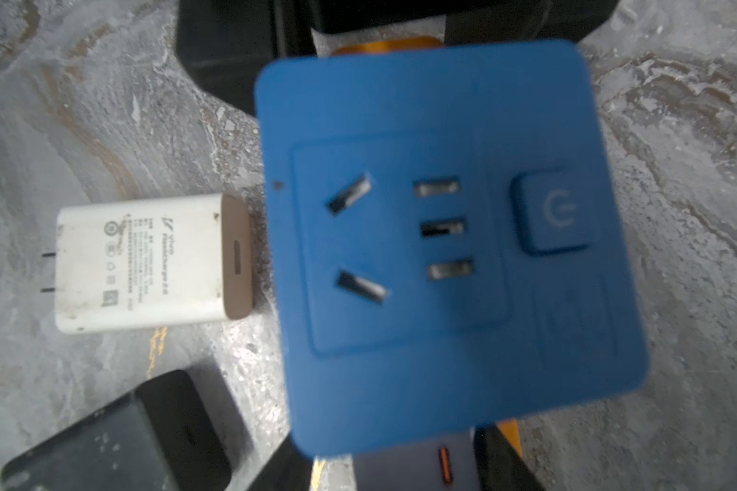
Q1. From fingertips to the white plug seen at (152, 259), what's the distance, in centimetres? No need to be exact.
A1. approx 10 cm

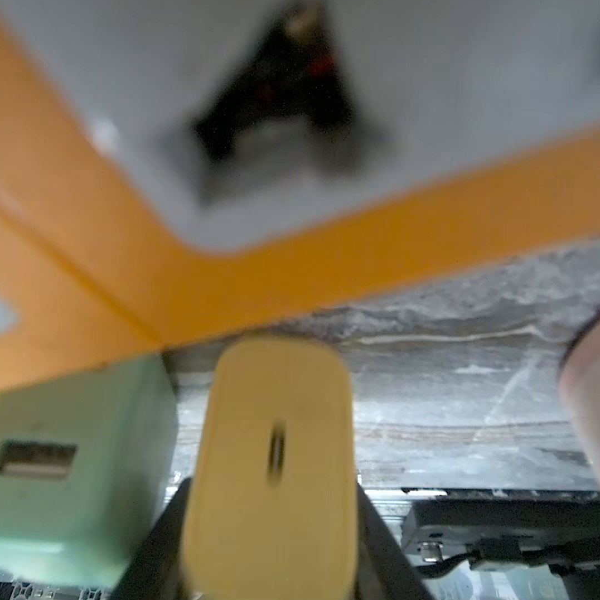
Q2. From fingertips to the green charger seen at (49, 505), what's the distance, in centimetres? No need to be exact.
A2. approx 5 cm

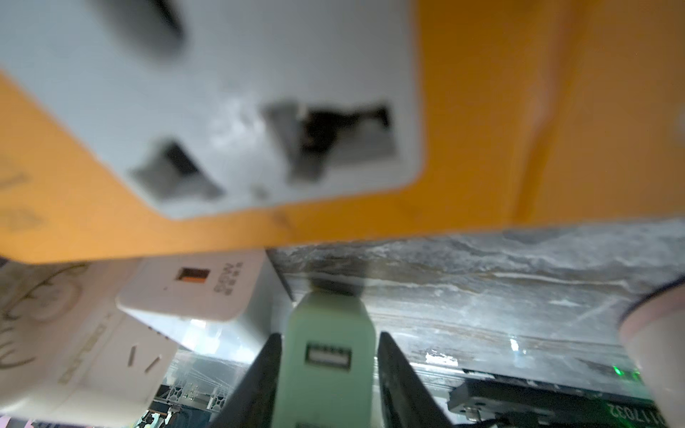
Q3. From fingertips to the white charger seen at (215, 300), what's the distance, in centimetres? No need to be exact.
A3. approx 5 cm

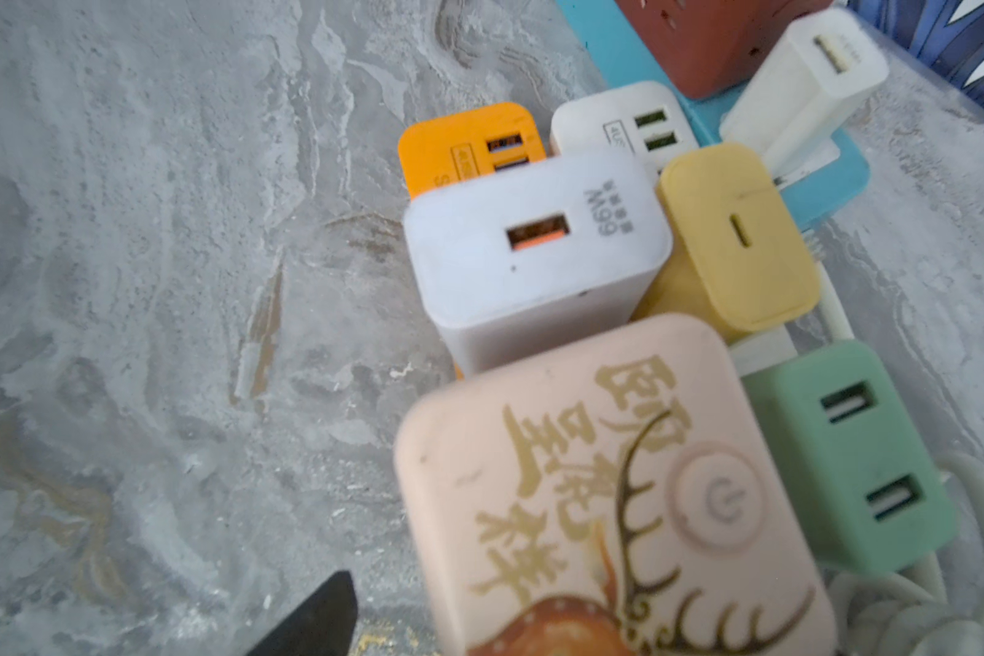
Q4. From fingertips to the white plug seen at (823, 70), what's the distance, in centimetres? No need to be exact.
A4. approx 15 cm

